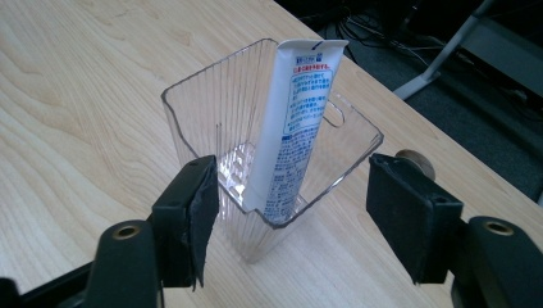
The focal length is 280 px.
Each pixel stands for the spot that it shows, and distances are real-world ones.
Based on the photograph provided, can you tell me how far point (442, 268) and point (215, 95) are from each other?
173 millimetres

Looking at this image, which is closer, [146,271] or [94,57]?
[146,271]

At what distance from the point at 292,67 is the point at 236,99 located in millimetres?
97

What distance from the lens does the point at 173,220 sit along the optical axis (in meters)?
0.066

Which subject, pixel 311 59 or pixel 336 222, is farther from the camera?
pixel 336 222

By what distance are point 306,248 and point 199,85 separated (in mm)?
160

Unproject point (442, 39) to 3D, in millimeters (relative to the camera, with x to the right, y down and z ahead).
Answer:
(1162, -776, 1872)

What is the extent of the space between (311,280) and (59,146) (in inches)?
9.86

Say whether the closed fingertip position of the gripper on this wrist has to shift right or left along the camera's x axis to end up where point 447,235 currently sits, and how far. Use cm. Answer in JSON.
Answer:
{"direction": "right", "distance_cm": 3.5}

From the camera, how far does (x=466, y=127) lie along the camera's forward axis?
1.496 metres

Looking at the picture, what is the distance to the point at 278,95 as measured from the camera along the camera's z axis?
14.6 centimetres

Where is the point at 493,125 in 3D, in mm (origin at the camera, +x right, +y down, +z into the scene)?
(1250, -161, 1550)

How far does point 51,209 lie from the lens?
219 millimetres

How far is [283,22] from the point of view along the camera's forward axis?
0.427m

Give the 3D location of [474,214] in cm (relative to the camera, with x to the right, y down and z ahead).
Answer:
(21.8, 6.6, 29.7)

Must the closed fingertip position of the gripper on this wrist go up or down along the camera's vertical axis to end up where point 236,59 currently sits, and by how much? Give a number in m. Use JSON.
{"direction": "up", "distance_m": 0.072}

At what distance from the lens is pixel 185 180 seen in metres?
0.079

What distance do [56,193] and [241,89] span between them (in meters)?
0.174

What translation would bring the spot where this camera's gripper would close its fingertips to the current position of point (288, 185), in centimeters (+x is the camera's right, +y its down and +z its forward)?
(0.3, 1.4, 6.9)

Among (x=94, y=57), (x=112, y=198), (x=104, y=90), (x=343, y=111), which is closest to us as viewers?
(x=343, y=111)

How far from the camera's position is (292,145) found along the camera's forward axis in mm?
165

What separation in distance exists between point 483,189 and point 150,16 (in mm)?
472

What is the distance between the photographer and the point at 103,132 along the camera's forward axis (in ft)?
0.870

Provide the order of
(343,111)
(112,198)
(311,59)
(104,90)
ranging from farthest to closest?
(104,90) > (112,198) > (343,111) > (311,59)

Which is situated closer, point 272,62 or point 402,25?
point 272,62

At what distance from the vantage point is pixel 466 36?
1.370 m

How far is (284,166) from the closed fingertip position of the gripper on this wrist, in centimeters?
5.8
